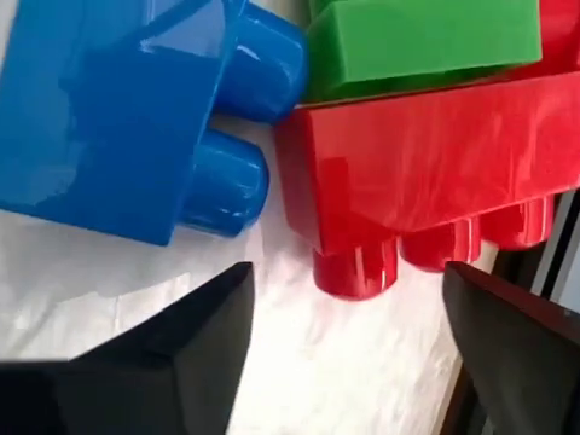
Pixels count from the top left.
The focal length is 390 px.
What's the camera's distance to point [170, 266] (inches)? Format: JSON -> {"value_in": 5.0}
What's the camera's distance to point [402, 109] (inches)? Format: JSON -> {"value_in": 3.9}
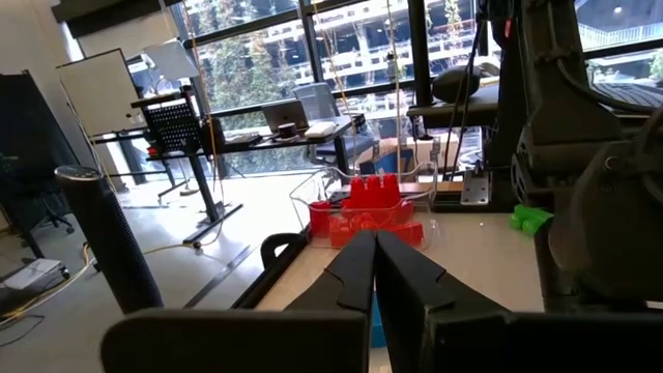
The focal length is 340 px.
What's the camera's distance to point [217, 19] (inches)? Format: JSON -> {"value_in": 132.8}
What's the camera's distance to point [403, 29] (inches)? Format: JSON -> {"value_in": 113.9}
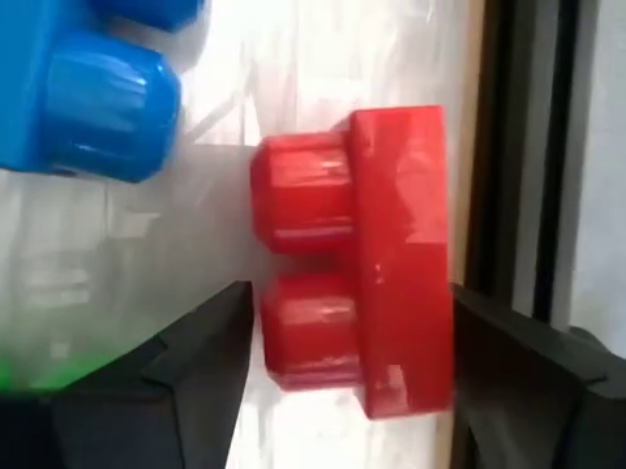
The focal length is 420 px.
What's the camera's distance to point [196, 338] (inches)? Format: JSON -> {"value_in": 2.8}
What's the camera's distance to point [278, 235] (inches)? Format: JSON -> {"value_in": 3.4}
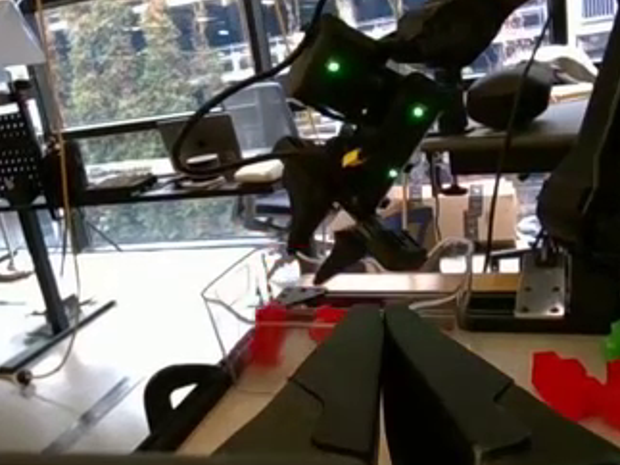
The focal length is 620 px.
What's the camera's distance to point [386, 168] (inches)? Format: JSON -> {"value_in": 21.2}
What's the camera's distance to point [269, 110] (inches)? Format: JSON -> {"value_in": 114.0}
